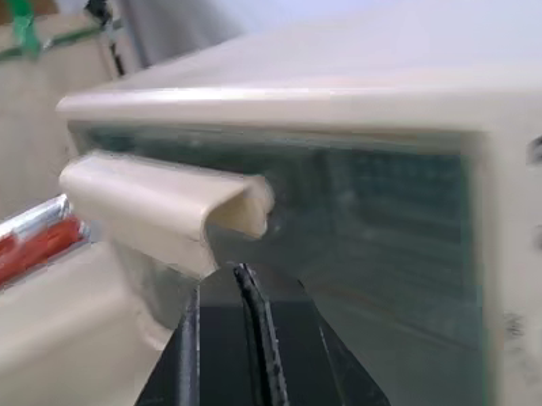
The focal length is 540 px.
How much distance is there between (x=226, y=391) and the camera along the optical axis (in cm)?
6.0

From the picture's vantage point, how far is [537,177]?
126mm

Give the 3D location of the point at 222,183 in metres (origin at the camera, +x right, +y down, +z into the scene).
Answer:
(-0.016, -0.006, 0.175)

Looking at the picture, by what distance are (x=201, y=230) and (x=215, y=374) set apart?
0.334 feet

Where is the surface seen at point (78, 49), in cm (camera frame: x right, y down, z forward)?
(-33.8, -27.0, 92.7)

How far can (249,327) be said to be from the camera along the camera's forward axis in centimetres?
7.2

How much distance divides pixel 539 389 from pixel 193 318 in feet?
0.385

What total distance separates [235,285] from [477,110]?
0.077 metres

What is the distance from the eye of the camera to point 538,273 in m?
0.137

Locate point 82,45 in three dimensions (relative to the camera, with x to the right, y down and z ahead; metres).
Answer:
(-0.332, -0.277, 0.930)

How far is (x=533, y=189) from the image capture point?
12.8cm

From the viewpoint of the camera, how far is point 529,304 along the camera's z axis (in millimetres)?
142

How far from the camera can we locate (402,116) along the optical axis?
0.143 metres

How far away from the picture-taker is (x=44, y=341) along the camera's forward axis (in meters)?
0.463

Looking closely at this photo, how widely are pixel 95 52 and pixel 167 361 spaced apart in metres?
0.968

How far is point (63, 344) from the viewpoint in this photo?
0.446 meters
